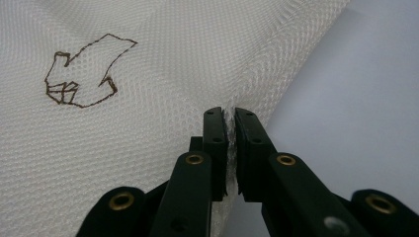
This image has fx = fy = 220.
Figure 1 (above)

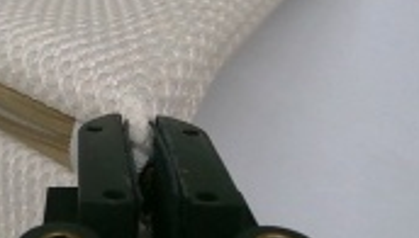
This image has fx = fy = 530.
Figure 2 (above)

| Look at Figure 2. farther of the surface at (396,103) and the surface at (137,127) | surface at (396,103) |
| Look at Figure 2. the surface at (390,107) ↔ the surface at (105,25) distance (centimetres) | 12.0 |
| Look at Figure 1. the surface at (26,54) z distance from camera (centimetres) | 17.6 |
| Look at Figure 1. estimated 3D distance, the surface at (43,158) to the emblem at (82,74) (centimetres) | 7.1 |
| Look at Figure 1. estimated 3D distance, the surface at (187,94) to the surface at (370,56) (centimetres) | 13.7 |
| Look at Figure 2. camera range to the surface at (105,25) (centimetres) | 13.4 |
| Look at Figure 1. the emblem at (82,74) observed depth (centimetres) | 16.3 |
